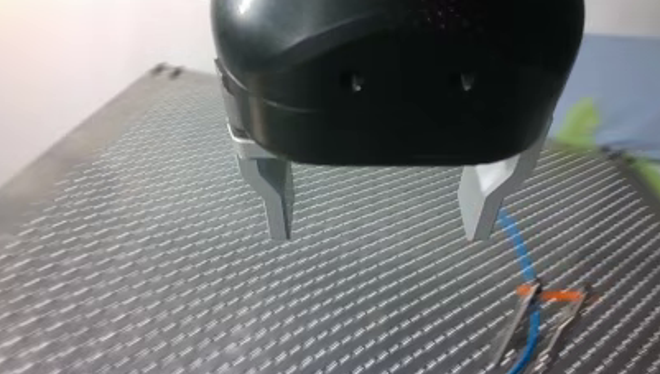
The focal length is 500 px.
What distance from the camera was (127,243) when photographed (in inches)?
18.61

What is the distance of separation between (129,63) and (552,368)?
0.94 m

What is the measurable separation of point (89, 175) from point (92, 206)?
2.44 inches

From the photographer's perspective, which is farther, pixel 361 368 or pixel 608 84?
pixel 608 84

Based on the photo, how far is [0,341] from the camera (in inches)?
14.25

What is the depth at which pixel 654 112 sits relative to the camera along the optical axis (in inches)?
34.16

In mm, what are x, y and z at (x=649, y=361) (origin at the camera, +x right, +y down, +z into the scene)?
(285, 156, 435)

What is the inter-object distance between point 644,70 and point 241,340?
81.5cm

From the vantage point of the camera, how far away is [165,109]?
72.7 cm

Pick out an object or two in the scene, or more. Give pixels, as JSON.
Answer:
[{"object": "orange-marked clip", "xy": [534, 292]}]

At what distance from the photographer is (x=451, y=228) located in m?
0.57

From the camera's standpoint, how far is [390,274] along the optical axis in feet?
1.60

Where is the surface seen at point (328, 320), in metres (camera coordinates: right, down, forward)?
(-0.001, 0.114, 0.424)

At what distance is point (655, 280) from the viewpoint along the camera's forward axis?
543 mm

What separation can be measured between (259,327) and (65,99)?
38.21 inches

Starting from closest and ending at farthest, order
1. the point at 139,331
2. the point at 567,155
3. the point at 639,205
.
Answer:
the point at 139,331
the point at 639,205
the point at 567,155

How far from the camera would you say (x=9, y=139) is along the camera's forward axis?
1.28 m

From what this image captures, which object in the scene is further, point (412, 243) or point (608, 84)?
point (608, 84)
